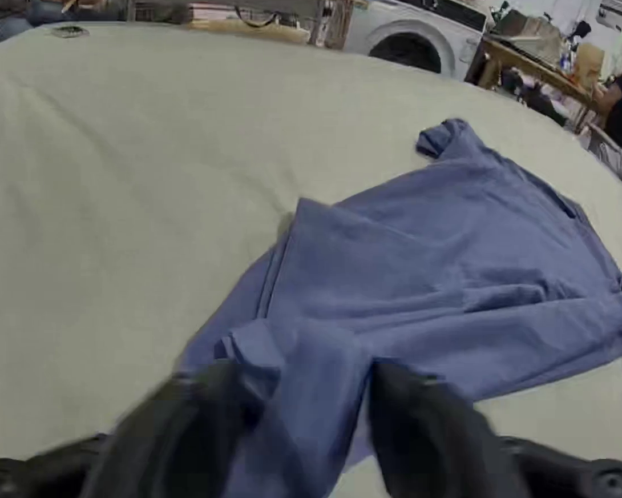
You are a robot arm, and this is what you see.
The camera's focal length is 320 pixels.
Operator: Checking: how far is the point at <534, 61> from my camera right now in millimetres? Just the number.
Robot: 1128
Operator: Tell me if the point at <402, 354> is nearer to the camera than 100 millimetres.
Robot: No.
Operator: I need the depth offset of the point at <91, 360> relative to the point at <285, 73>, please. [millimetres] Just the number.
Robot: -399
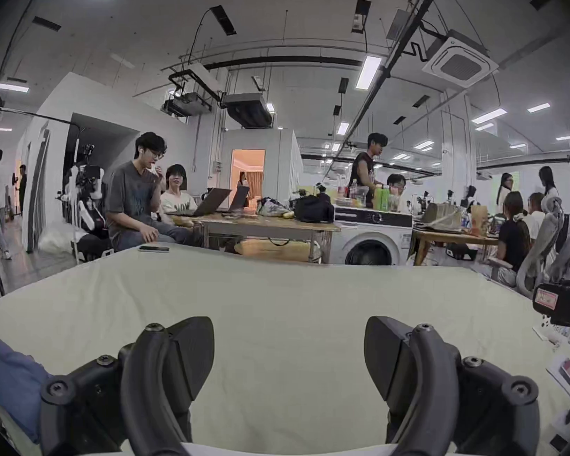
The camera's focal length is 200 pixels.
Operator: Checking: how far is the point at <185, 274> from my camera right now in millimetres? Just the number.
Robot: 667
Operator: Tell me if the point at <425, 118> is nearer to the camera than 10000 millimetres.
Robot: Yes.
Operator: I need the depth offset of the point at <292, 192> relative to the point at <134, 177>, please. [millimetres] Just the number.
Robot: 5741
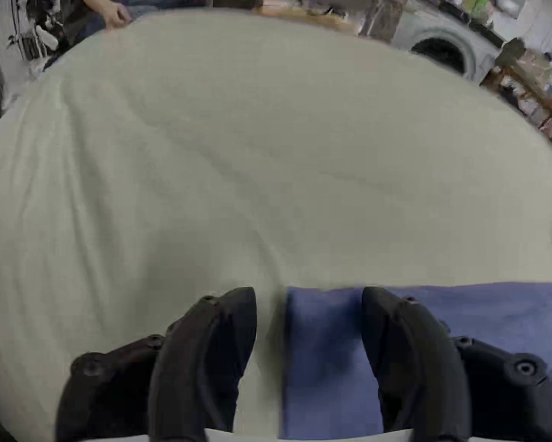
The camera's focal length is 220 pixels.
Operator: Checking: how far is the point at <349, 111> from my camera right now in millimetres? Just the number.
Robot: 176
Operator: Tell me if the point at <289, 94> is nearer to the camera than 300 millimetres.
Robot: Yes.
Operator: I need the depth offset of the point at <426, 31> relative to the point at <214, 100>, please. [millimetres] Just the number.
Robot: 357
